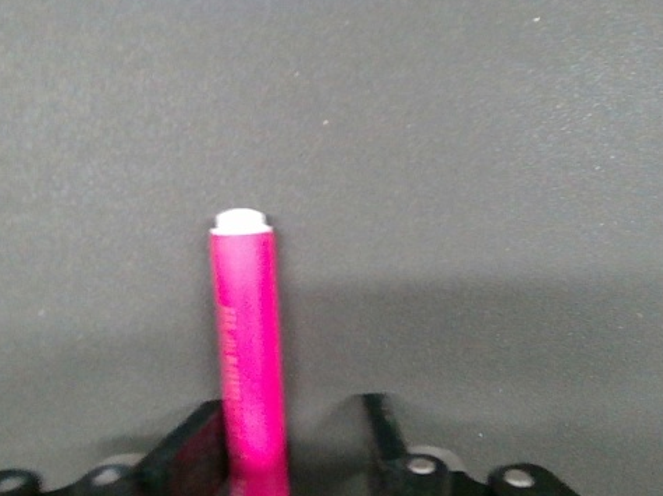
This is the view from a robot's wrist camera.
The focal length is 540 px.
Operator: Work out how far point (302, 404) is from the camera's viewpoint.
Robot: 15.6 centimeters
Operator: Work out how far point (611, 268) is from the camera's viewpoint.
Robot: 16.1 centimeters
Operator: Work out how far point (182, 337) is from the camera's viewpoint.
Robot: 15.2 centimeters
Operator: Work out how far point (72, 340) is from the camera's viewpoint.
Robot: 15.0 centimeters
